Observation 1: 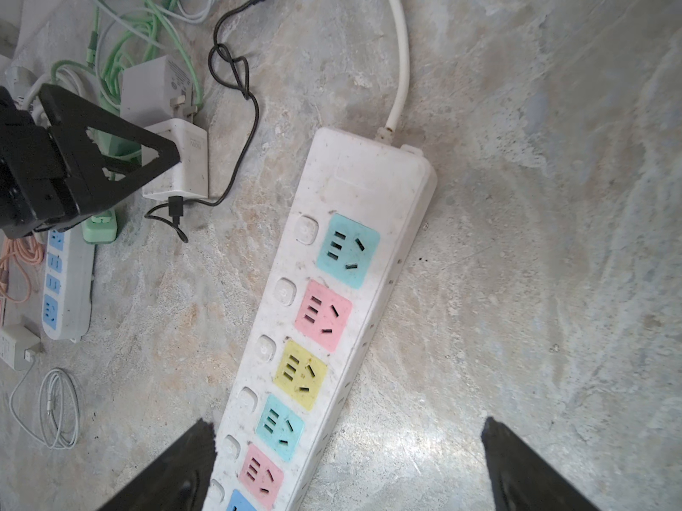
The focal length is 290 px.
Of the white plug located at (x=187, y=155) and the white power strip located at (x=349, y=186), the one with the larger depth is the white plug.
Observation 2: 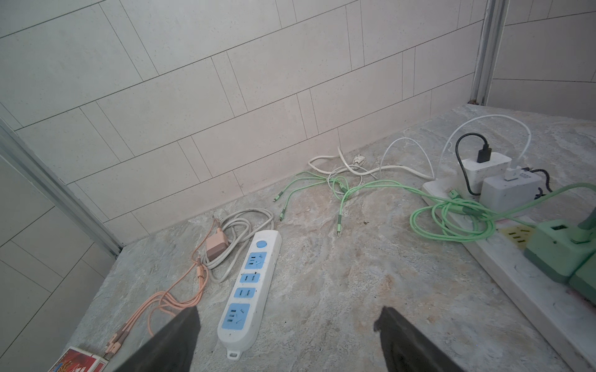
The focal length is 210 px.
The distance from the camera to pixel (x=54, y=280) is 44.0cm.
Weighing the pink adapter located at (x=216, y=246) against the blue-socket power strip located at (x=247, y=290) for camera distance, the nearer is the blue-socket power strip.
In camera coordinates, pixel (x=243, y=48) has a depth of 47.7cm.
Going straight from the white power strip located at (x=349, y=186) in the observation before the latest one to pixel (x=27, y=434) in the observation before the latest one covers 65.4cm.
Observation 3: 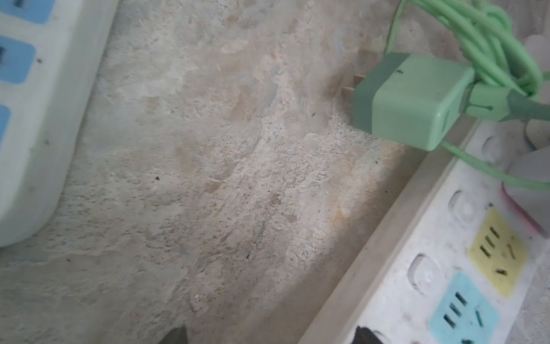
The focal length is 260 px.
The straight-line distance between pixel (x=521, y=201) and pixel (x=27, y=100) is 23.0cm.
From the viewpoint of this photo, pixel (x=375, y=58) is 17.6cm away.
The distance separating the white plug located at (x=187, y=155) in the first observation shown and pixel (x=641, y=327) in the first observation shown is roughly 33.4cm.
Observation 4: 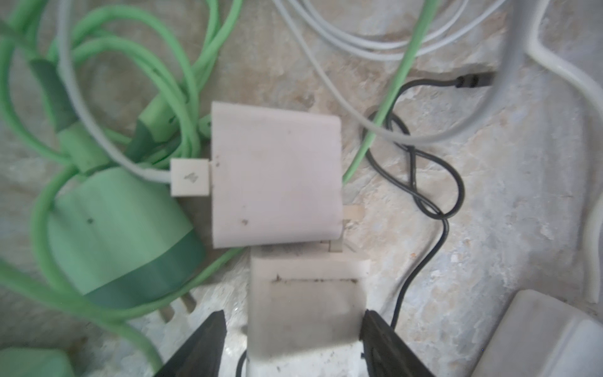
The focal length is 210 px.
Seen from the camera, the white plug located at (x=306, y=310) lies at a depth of 7.8cm.
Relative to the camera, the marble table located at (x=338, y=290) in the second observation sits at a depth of 30.1cm.
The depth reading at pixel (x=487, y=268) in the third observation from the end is 26.1cm.
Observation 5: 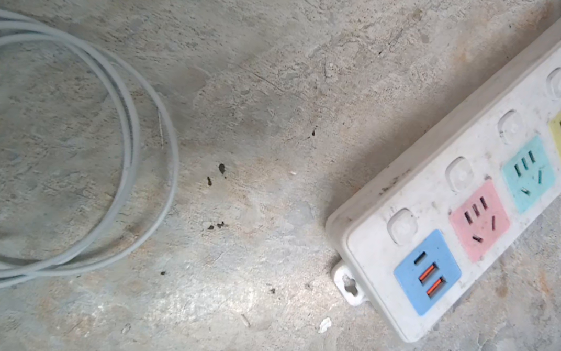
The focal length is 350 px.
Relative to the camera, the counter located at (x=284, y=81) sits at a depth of 17.7cm.
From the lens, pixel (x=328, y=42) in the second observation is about 50.7cm away.
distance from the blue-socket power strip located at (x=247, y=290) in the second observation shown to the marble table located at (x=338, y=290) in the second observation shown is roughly 13.4cm
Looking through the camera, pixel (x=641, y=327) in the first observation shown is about 13.9cm away.
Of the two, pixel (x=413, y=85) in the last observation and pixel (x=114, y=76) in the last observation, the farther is pixel (x=413, y=85) in the last observation.
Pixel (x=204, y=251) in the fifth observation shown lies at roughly 18.2cm from the camera.
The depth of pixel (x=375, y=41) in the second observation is 52.8cm.
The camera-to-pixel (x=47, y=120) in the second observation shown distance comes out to 45.7cm.
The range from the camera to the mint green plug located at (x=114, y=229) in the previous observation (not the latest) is 7.2cm.
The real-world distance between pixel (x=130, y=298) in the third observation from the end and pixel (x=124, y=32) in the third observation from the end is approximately 12.0cm.
